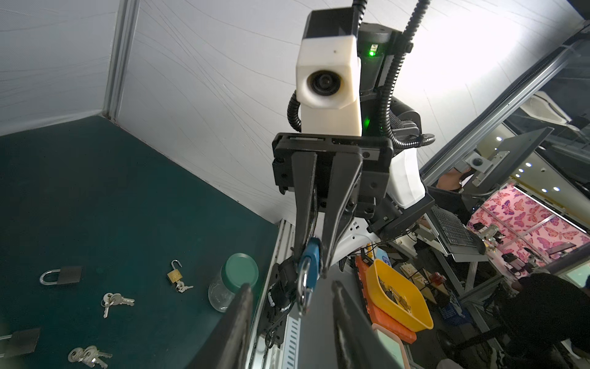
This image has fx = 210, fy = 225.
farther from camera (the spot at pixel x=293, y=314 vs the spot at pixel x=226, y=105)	The spot at pixel x=226, y=105.
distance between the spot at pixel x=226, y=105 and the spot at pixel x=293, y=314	63.1 cm.
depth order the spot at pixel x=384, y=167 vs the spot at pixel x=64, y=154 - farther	The spot at pixel x=64, y=154.
